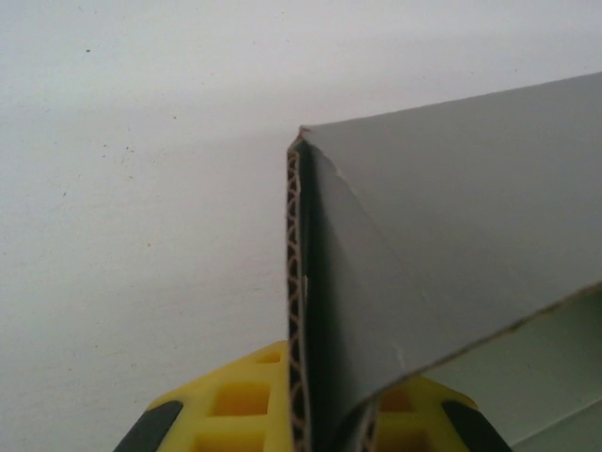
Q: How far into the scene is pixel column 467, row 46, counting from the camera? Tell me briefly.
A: In this image, the depth of pixel column 467, row 46 is roughly 0.239 metres.
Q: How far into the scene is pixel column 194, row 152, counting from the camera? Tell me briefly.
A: In this image, the depth of pixel column 194, row 152 is roughly 0.173 metres.
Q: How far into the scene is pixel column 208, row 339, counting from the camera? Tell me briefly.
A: In this image, the depth of pixel column 208, row 339 is roughly 0.135 metres.
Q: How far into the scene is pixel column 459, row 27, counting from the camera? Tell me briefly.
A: In this image, the depth of pixel column 459, row 27 is roughly 0.248 metres.
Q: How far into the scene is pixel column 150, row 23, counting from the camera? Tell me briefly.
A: In this image, the depth of pixel column 150, row 23 is roughly 0.211 metres.
